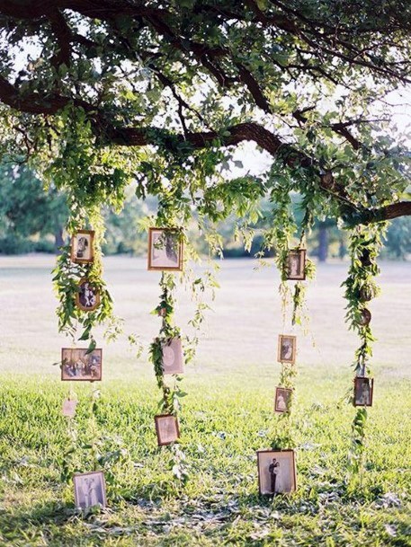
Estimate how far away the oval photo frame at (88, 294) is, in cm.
422.7
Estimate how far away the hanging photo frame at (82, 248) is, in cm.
422.3
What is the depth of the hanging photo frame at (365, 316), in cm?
429.7
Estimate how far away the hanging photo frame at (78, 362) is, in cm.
426.2
